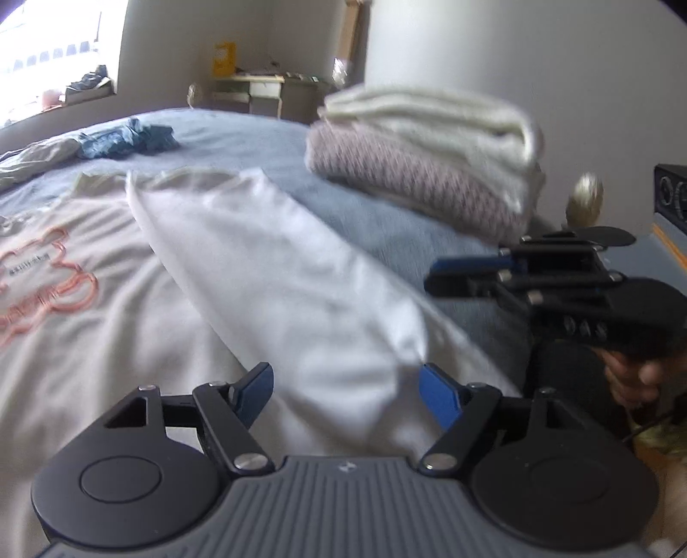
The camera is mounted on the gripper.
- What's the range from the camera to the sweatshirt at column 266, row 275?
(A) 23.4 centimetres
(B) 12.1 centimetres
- (A)
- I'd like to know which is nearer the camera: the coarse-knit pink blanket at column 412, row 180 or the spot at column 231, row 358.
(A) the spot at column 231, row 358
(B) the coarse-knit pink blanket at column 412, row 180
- (A)
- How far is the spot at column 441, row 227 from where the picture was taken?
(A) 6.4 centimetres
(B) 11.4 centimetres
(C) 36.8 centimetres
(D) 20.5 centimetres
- (C)
